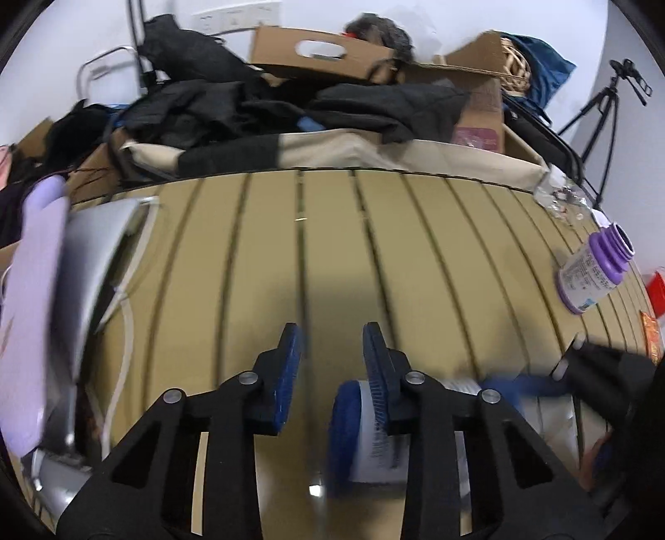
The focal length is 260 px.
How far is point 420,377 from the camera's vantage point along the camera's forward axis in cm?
7.6

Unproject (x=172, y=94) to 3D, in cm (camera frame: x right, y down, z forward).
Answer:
(-26.6, -28.4, 29.3)

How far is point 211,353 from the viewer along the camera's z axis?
5.93 inches

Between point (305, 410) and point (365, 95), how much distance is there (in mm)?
321

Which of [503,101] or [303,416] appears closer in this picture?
[303,416]

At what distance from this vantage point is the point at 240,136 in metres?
0.298

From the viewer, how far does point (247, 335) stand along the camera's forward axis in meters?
0.161

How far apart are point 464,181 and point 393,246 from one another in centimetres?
16.8

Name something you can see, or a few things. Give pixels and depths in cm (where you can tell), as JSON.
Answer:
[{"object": "cup", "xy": [361, 432], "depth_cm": 7.9}, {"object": "purple-capped bottle", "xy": [594, 270]}, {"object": "silver laptop", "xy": [96, 258]}]

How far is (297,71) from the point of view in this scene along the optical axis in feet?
1.092

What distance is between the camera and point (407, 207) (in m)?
0.247

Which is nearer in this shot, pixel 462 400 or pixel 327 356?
pixel 462 400

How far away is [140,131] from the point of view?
0.930ft

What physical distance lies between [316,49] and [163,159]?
285 mm

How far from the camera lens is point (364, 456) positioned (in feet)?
0.244

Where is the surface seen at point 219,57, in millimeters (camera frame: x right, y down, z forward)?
(-233, -431, 362)

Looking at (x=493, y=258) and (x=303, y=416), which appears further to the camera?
(x=493, y=258)

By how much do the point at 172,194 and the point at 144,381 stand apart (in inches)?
8.10
